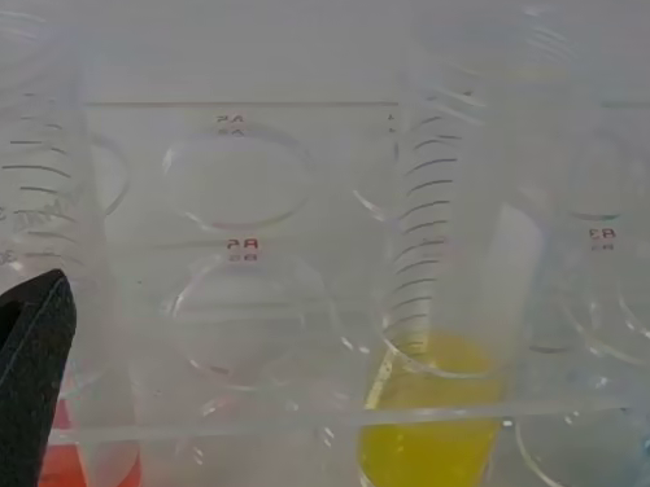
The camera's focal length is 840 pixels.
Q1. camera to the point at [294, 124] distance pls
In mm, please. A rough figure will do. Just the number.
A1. 300

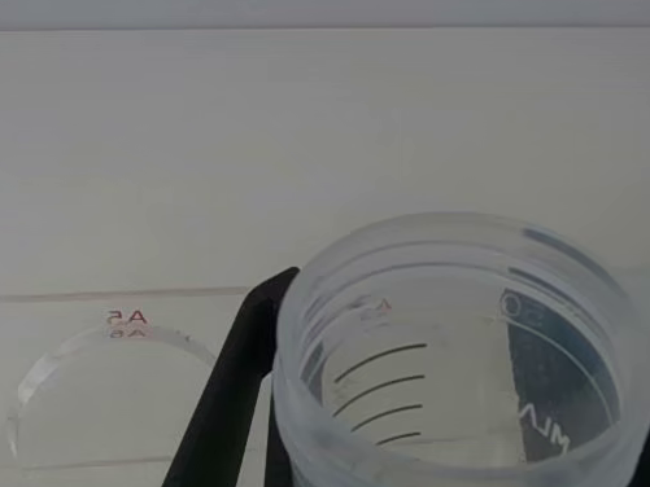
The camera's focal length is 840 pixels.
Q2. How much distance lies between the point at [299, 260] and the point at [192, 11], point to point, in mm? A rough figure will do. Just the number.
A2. 104

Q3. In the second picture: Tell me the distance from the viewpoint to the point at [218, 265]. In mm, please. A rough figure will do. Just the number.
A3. 222

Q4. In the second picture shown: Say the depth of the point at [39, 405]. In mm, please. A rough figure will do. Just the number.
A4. 193

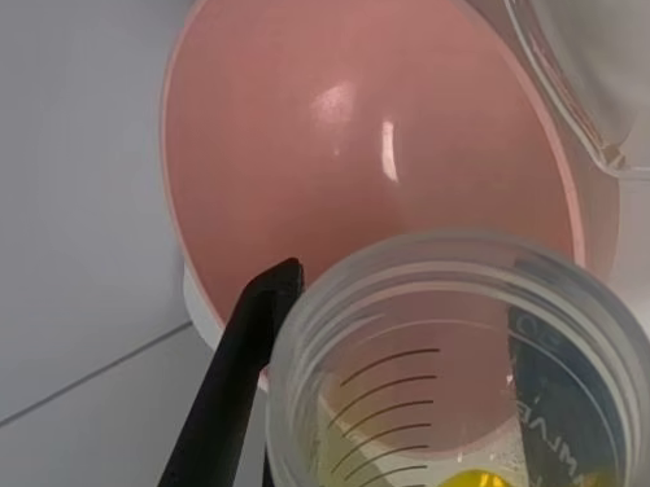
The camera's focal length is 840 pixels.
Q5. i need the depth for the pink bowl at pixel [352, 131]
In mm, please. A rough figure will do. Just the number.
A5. 293

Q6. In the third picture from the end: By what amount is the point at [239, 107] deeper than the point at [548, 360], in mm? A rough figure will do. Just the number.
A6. 63

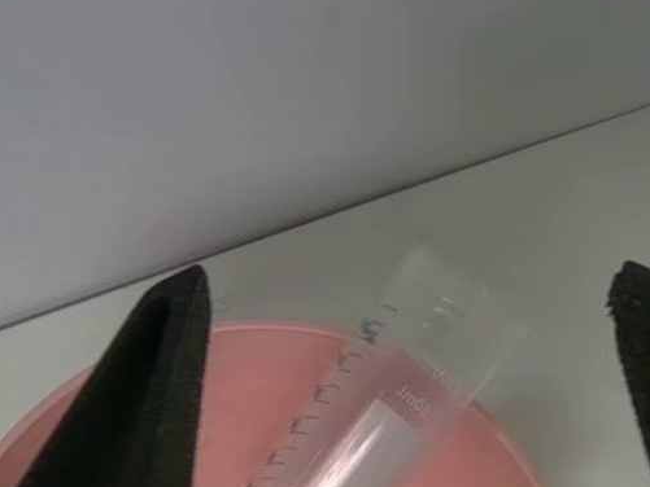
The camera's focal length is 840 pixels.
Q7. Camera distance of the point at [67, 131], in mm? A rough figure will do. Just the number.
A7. 235

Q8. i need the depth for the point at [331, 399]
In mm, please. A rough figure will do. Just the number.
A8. 226

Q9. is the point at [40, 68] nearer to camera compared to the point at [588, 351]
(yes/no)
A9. yes

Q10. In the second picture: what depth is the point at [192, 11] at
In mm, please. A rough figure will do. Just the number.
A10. 280

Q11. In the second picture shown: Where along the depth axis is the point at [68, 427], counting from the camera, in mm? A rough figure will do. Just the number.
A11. 190

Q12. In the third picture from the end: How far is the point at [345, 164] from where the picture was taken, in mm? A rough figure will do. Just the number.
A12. 248

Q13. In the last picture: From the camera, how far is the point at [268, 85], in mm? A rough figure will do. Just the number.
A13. 248

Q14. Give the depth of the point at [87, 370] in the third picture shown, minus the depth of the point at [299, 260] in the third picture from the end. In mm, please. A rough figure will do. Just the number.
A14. 183

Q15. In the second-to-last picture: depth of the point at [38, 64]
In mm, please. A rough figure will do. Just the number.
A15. 305

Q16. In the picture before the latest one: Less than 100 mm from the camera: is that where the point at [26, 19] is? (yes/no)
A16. no

